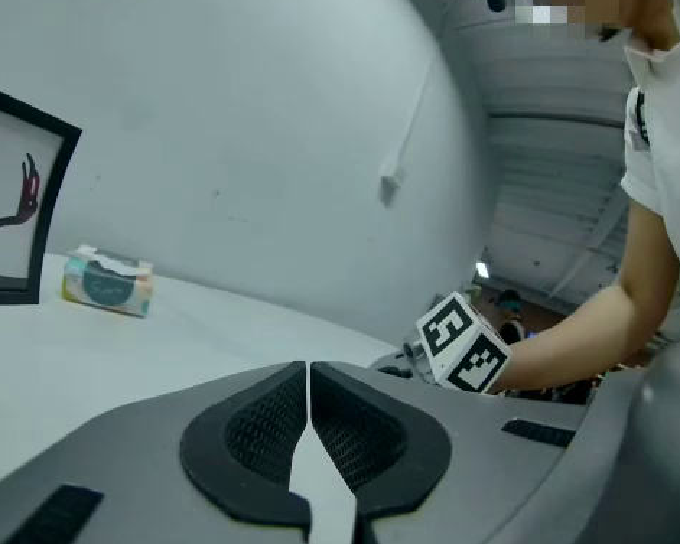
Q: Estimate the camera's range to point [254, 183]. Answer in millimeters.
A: 475 mm
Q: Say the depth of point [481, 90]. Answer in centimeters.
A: 130.8 cm
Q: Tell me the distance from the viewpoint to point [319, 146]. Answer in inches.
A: 22.1 in
